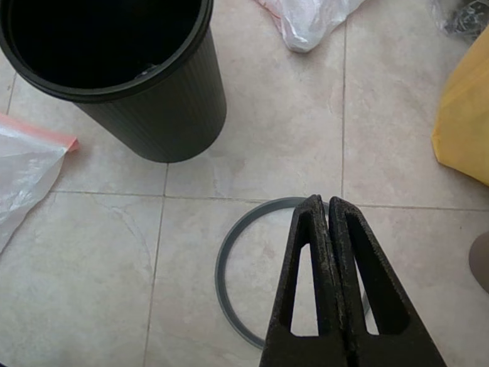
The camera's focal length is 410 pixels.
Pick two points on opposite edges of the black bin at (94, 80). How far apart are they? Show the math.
Physical size ≈ 24.3 cm
Opposite edges: (26, 80), (221, 80)
Size in pixels = 221 - 26 = 195 px
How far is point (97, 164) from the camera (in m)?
0.71
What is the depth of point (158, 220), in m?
0.68
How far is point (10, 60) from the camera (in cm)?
44.4
